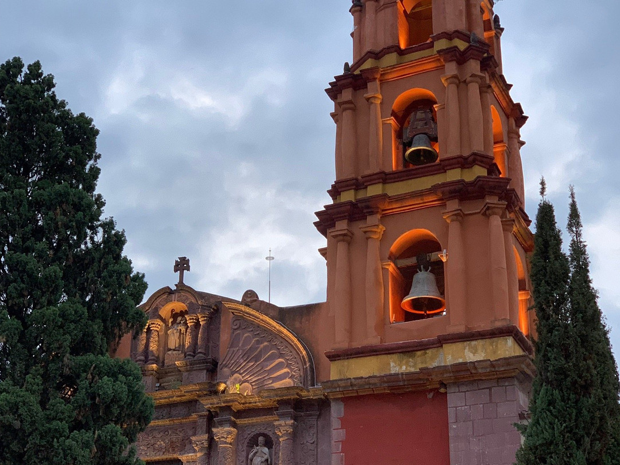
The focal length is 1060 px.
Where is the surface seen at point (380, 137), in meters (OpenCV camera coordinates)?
(1.19, -1.59, 17.72)

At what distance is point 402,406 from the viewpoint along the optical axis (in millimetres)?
15516

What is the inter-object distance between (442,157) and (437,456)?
15.7 feet

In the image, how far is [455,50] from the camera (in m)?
17.6

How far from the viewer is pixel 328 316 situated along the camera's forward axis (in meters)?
17.0

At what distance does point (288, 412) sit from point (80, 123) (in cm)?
595

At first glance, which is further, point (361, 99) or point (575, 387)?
point (361, 99)

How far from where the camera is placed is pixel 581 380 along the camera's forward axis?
11.8m

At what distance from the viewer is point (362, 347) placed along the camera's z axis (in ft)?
52.5

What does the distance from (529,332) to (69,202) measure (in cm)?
763

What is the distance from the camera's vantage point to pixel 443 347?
50.9 feet

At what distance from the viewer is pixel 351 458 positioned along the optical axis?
15.5 meters

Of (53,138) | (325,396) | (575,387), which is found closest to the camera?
(575,387)

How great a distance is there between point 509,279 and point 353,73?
475 cm

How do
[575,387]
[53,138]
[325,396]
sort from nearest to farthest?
[575,387]
[53,138]
[325,396]

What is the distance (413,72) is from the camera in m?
18.1

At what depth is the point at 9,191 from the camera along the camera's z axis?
14225 millimetres

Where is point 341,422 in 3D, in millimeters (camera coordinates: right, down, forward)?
(472, 2837, 15774)

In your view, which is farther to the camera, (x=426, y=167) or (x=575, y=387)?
(x=426, y=167)

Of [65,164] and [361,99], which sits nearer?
[65,164]

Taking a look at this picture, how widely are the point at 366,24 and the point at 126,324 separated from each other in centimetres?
772

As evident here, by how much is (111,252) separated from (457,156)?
5.72m

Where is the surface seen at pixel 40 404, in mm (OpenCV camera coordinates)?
(-3324, 2123, 13023)
